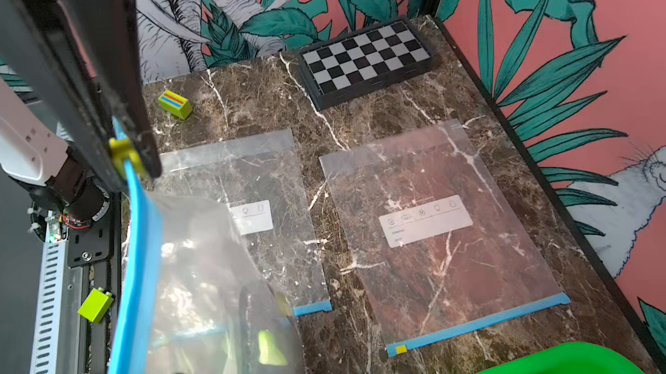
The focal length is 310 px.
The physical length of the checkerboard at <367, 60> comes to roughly 25.0cm.
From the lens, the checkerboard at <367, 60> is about 60.9cm away.
